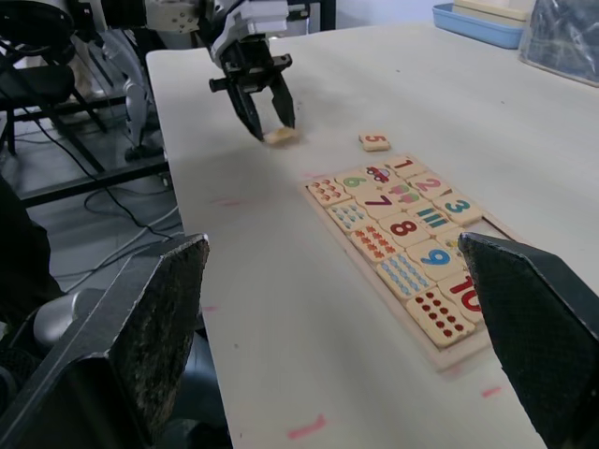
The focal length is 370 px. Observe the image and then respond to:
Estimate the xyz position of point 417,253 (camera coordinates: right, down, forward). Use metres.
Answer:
(0.086, 0.022, 0.268)

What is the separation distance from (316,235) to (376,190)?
3.08 inches

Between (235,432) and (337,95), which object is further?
(337,95)

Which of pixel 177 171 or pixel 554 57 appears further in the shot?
pixel 554 57

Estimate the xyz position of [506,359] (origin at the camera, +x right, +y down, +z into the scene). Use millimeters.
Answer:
(46, 31, 81)

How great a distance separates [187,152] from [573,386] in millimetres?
395

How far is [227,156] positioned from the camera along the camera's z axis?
39.2 centimetres

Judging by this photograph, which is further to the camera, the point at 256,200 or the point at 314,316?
the point at 256,200

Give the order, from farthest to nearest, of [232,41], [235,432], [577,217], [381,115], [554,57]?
1. [554,57]
2. [381,115]
3. [232,41]
4. [577,217]
5. [235,432]

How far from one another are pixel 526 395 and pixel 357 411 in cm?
13.1

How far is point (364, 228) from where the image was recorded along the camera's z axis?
0.952 feet

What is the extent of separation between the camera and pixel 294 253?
0.910 ft

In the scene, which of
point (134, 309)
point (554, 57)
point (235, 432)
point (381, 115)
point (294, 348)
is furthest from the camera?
point (554, 57)

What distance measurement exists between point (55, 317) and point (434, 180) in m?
0.41

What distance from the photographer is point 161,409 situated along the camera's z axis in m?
0.07

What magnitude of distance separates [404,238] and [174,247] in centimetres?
22.6

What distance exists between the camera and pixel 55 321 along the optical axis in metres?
0.38

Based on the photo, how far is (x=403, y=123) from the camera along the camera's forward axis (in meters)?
0.43

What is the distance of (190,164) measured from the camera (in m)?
0.38

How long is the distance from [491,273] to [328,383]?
0.14 meters

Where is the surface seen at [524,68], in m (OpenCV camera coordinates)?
(0.353, -0.243, 0.568)

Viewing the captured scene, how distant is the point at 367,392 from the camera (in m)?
0.20

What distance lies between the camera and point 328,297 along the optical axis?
244 mm
